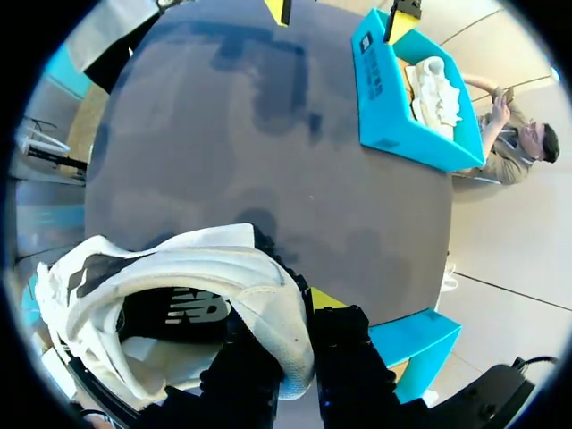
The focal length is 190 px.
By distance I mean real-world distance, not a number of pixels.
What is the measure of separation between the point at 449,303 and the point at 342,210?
180.1 cm

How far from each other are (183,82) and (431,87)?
57.4cm

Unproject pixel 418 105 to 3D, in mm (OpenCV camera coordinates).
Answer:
(305, -292, 340)

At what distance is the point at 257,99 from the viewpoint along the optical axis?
0.30 metres

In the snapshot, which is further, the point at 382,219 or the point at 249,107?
the point at 382,219

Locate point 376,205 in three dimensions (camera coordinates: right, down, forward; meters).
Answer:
(0.158, -0.030, 0.358)

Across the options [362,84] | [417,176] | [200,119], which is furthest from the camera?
[417,176]

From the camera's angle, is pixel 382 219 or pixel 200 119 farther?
pixel 382 219

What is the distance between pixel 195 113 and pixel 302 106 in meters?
0.21

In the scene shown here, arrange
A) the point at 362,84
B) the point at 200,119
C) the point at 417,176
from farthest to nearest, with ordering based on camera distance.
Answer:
the point at 417,176 > the point at 362,84 > the point at 200,119

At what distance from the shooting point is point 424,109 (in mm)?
329

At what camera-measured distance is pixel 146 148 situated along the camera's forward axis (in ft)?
0.85

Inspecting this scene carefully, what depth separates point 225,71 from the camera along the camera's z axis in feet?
0.91

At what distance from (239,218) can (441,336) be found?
506mm

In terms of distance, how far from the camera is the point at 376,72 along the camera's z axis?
0.26 metres

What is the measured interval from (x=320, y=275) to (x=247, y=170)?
232mm

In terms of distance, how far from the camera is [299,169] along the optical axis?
0.32 meters

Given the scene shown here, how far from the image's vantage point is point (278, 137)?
0.31 m

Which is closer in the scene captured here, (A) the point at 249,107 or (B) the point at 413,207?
(A) the point at 249,107

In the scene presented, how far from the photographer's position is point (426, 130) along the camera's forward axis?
21.6cm

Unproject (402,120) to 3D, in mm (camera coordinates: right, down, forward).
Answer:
(152, -145, 217)

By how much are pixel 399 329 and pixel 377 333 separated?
0.06 metres

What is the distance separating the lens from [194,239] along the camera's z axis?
0.12m
